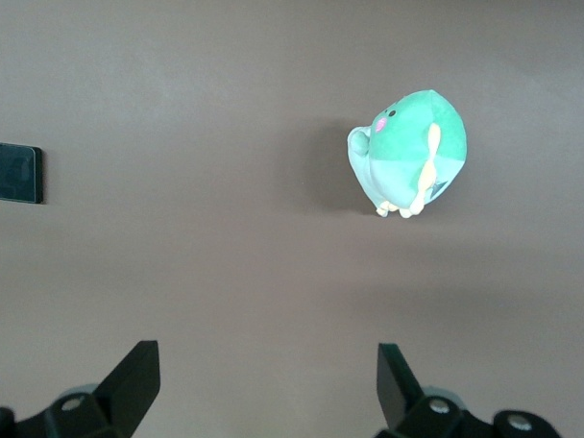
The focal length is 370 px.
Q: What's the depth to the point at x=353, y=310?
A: approximately 590 millimeters
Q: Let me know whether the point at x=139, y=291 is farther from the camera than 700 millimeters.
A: no
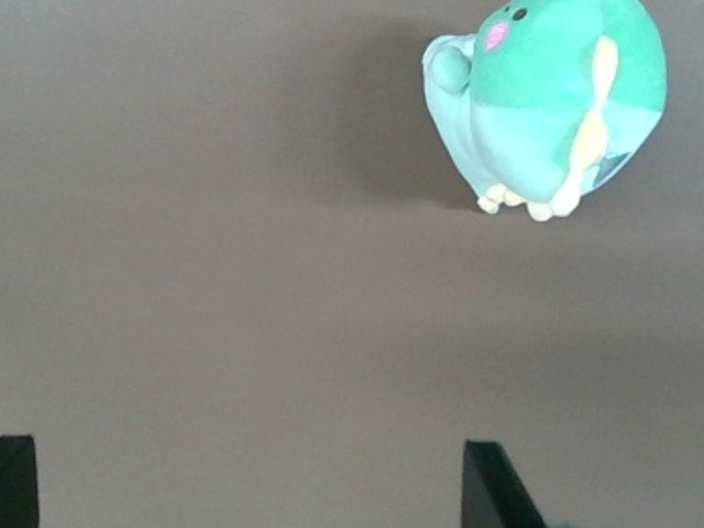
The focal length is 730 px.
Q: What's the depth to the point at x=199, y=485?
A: approximately 610 millimeters
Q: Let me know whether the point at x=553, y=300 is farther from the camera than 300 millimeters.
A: yes
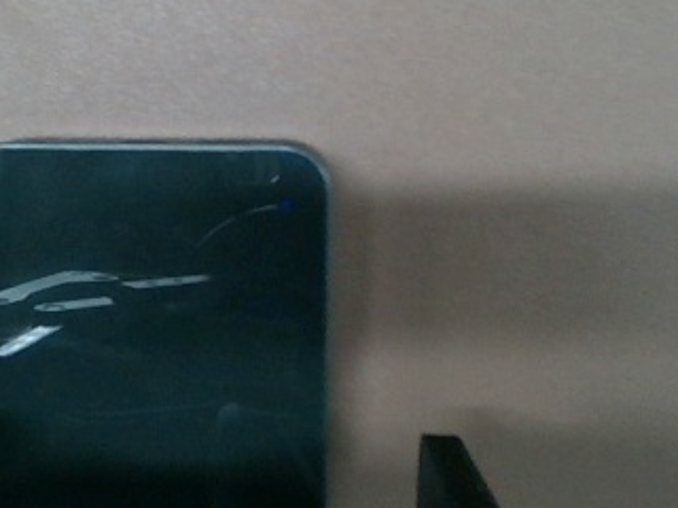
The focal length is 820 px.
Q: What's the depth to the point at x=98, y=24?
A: approximately 162 millimeters
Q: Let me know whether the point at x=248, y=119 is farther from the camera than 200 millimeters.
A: no
